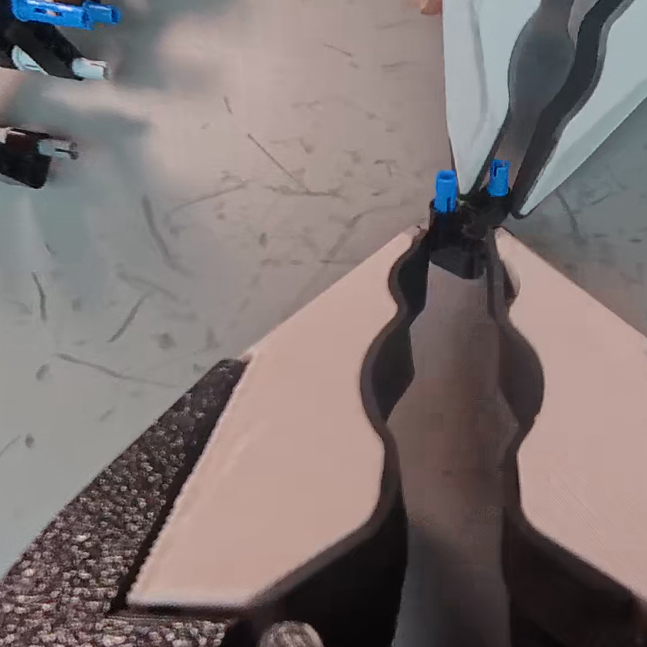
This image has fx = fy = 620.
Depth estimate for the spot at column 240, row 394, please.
about 9.5 centimetres

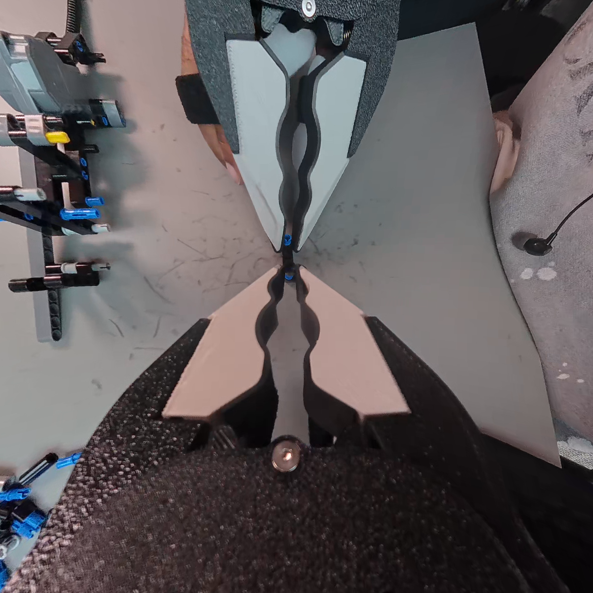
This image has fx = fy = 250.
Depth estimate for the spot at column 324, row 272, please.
about 18.1 centimetres

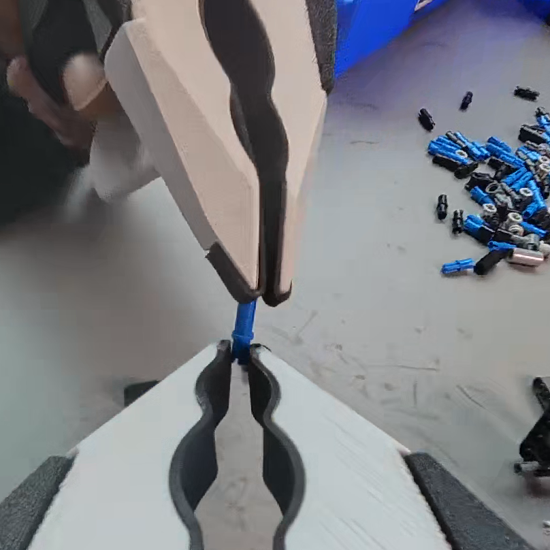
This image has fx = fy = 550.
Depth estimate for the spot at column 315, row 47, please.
about 17.9 centimetres

